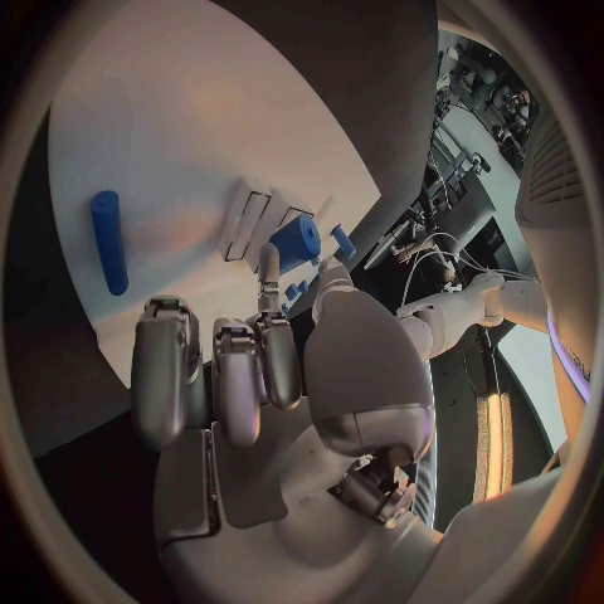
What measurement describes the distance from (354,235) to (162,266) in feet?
1.15

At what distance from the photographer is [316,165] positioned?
5.01 inches

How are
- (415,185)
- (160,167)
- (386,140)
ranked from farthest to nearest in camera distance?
(415,185) → (386,140) → (160,167)

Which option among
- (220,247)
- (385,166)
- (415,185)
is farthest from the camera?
(415,185)

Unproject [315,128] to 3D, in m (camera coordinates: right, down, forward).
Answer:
(0.013, -0.099, 0.097)

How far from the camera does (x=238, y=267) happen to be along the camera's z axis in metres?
0.17

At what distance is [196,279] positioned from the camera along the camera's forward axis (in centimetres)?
13.7

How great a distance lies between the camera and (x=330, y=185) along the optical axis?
160mm

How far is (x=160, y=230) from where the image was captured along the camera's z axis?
80 mm

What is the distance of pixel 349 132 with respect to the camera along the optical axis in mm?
117

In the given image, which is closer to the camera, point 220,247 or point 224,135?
point 224,135

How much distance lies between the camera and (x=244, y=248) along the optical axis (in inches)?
5.22

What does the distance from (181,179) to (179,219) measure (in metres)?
0.02

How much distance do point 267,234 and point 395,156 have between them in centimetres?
23.0

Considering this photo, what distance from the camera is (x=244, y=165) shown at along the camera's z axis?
0.295 feet

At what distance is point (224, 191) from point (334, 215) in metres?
0.15

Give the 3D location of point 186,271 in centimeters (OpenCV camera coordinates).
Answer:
(-9.0, -2.0, 12.0)

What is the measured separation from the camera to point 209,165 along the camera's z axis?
75mm

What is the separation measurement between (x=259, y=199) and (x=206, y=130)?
4.9cm

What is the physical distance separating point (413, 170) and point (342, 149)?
29.0 centimetres

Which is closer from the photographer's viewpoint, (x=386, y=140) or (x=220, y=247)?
(x=220, y=247)

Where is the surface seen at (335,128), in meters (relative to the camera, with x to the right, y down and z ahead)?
(0.030, -0.110, 0.106)
